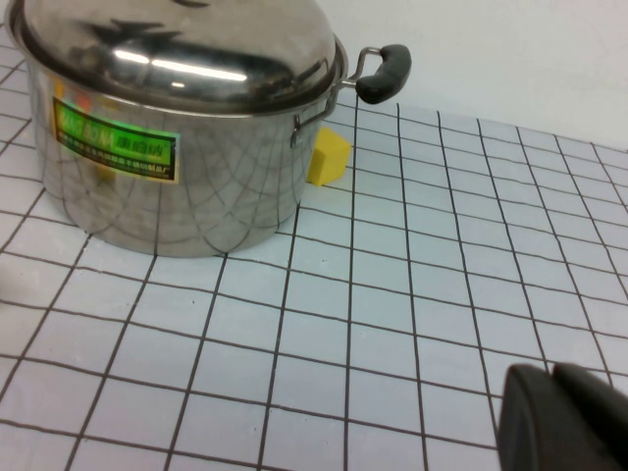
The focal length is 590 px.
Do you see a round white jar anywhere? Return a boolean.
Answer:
False
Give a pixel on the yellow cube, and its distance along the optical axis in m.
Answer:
column 328, row 157, 0.562 m
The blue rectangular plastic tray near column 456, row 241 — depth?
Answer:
I don't see any blue rectangular plastic tray in this image.
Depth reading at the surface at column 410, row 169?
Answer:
Roughly 0.638 m.
